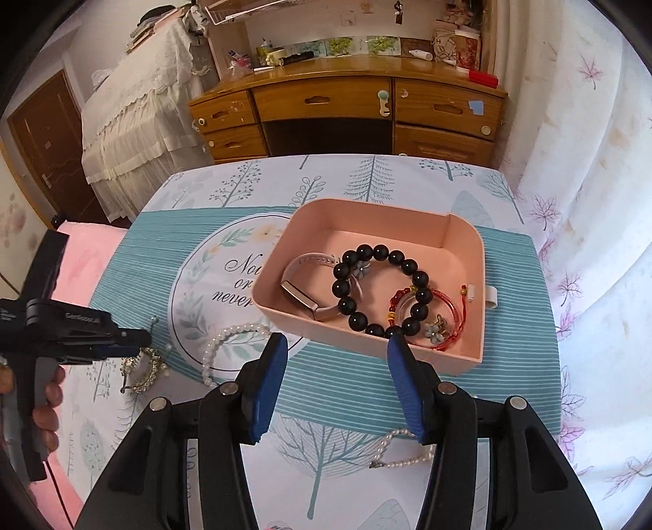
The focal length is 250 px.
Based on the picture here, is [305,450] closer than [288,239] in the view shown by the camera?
Yes

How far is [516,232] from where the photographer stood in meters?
0.25

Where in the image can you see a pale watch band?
[302,294]

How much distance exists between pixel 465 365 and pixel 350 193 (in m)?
0.25

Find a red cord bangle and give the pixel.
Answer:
[448,322]

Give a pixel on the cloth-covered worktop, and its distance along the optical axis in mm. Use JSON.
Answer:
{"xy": [346, 387], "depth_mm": 188}

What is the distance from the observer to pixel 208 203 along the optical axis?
348 mm

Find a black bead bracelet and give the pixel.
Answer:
(408, 267)

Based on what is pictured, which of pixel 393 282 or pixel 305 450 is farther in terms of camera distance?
pixel 393 282

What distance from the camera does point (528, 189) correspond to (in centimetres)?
41.5

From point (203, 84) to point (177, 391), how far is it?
1319 mm

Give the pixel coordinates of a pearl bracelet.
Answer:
(228, 343)

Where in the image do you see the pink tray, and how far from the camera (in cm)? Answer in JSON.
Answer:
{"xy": [465, 261], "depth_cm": 22.2}

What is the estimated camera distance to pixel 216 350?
216 mm

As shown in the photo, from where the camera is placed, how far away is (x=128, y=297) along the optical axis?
0.27 meters

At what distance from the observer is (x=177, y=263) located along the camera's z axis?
28.5cm

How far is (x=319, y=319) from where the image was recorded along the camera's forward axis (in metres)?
0.21

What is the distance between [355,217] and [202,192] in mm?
295

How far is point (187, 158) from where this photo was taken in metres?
0.94

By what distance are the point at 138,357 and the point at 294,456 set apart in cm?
21.4

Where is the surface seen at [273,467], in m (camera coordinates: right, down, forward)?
(-0.051, 0.149, 0.155)

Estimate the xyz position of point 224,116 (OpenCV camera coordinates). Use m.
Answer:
(-0.454, -0.658, 0.778)

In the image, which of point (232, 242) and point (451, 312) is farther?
point (232, 242)
